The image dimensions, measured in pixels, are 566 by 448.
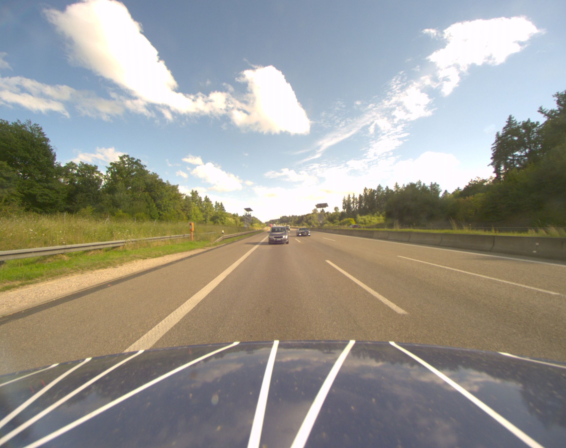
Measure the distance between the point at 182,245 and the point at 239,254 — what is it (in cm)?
696

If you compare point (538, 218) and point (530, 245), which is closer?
point (530, 245)

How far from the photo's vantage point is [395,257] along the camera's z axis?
10.7 meters

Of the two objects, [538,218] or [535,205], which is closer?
[538,218]

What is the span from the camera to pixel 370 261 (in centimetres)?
994

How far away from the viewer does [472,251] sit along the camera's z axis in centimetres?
1213

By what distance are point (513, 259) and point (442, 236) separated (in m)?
5.36

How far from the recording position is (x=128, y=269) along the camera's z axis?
9.31 m

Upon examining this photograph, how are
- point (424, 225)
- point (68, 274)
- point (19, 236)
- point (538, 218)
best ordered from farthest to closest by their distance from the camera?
point (424, 225)
point (538, 218)
point (19, 236)
point (68, 274)

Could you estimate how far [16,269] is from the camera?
7668mm

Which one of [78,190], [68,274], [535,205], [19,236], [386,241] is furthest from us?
[78,190]

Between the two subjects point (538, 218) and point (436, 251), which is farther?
point (538, 218)

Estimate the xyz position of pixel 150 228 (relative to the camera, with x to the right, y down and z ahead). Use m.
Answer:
(-13.89, 0.46, 23.06)

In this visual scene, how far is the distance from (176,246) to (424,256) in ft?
51.4

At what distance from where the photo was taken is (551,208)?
30009 millimetres

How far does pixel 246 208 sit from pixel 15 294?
56.7 meters

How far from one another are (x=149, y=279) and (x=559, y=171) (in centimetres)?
4588

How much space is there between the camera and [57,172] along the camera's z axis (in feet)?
101

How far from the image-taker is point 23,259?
24.1 ft

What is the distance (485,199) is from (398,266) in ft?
128

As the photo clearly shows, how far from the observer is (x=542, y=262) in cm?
862

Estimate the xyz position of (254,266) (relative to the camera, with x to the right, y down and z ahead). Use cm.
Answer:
(-123, 182, 958)

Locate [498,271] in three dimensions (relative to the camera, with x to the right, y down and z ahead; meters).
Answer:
(6.89, 1.53, 7.38)
